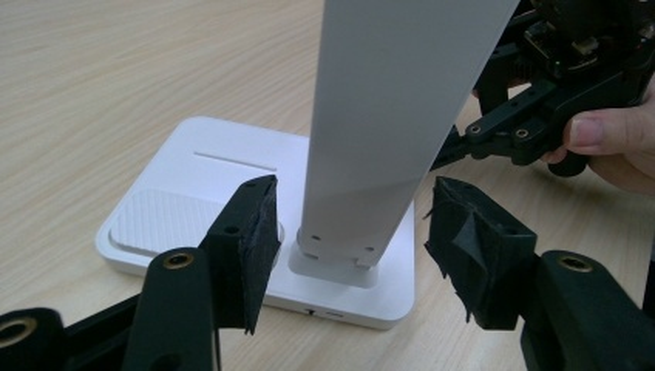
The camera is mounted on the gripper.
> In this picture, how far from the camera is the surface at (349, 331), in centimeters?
Looks like 17.5 cm.
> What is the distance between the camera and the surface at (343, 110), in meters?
I'd estimate 0.084 m.
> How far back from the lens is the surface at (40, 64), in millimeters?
Somewhere near 285 mm.
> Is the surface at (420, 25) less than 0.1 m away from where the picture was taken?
yep
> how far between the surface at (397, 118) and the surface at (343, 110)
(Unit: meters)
I get 0.014 m.
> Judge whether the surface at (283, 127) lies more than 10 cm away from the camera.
yep
